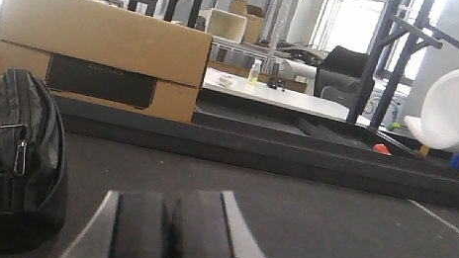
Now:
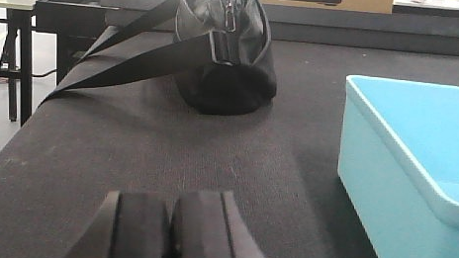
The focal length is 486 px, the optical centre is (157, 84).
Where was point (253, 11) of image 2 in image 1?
[49, 147]
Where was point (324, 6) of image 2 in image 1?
[133, 109]
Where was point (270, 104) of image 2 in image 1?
[56, 236]
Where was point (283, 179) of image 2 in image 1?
out of view
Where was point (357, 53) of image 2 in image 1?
[155, 160]
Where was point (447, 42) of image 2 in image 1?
[231, 152]
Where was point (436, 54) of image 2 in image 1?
[221, 163]
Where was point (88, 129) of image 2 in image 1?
out of view
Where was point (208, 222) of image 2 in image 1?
on the gripper
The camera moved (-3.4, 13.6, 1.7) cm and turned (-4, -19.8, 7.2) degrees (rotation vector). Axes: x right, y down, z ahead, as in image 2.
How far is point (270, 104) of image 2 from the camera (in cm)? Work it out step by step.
Match in image 1: (56, 236)
Lens distortion: small
With the camera's turn undone = (56, 236) rotated by (4, 19.8, -7.2) degrees = (243, 199)
Disparity in y = 199 - 104 = 95 px
Pixels from centre = 199 - 84 = 115 px
Depth = (focal length * move down - pixels from centre * move ahead) / disparity = (486 * 13.6 - 115 * 1.7) / 95 = (6609.6 - 195.5) / 95 = 6414.1 / 95 = 67.5 cm
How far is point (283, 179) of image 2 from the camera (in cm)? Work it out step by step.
Match in image 1: out of view, so can't triangulate
Depth by eye ~ 46.8 cm
